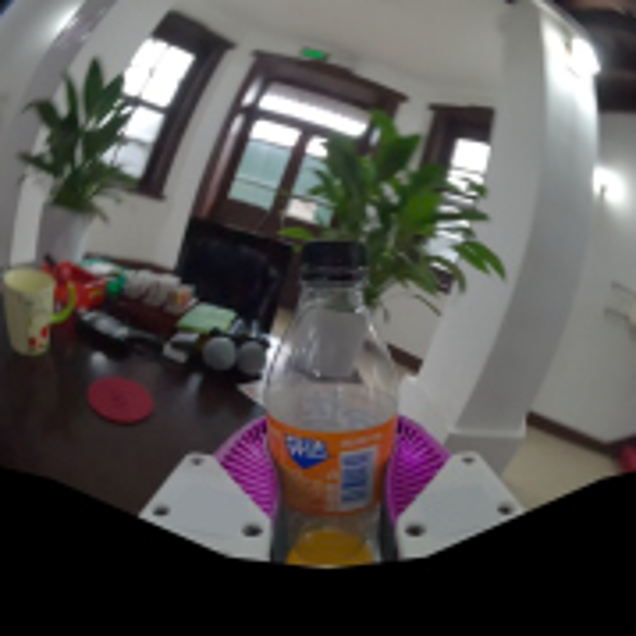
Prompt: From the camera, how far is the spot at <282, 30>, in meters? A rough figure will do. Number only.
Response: 2.40

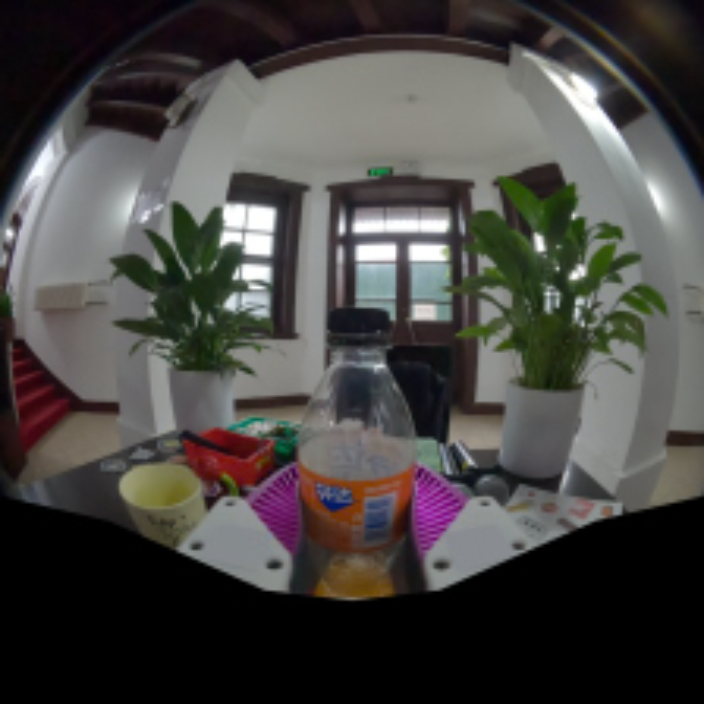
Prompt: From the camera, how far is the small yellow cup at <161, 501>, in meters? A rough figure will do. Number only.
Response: 0.21

